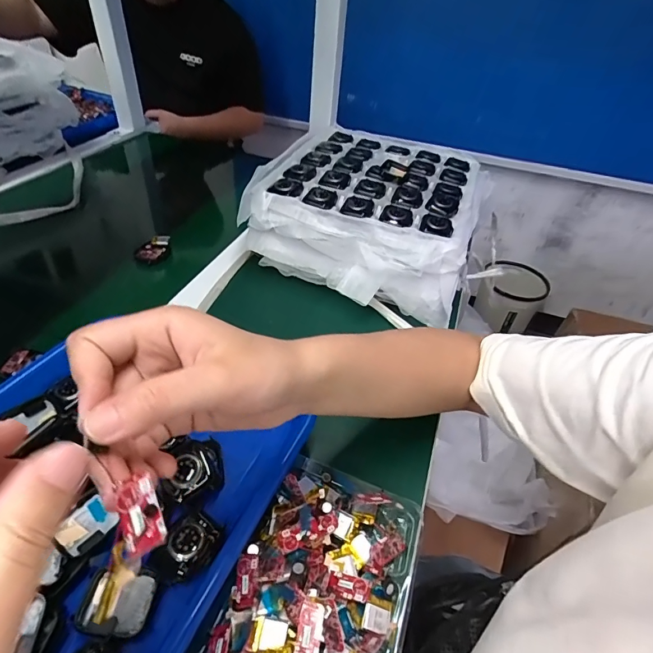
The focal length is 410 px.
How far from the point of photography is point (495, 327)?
1.217 m

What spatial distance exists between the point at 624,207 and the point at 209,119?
1.070 metres

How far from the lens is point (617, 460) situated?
25.6 cm

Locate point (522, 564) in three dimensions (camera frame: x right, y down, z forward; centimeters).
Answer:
(34.1, 41.4, 72.2)

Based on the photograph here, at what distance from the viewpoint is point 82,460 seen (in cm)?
12.2

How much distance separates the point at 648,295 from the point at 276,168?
117.9 cm

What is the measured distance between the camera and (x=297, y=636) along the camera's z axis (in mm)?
248

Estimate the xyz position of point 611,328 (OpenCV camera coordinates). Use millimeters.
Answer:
(598, 4, 871)

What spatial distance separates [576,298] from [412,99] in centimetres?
75.4

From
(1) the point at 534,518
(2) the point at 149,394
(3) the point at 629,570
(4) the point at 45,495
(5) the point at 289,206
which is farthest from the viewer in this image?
(1) the point at 534,518

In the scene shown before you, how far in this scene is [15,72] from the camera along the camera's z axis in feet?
2.219

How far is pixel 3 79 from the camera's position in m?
0.657

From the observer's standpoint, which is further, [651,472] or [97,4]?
[97,4]

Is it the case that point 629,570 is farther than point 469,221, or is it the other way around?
point 469,221

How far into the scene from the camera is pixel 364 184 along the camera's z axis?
21.21 inches

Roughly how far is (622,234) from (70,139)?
1304 mm

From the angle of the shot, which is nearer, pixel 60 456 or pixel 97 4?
pixel 60 456

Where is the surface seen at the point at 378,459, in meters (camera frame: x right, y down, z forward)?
(0.045, 0.117, 0.363)

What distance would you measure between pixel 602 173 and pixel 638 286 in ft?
1.424

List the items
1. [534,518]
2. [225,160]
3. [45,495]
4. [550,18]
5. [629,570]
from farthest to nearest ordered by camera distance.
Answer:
[225,160], [534,518], [550,18], [629,570], [45,495]

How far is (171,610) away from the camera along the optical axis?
26.0 centimetres

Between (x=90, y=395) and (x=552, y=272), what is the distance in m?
1.283

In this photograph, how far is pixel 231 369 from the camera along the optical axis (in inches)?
7.50
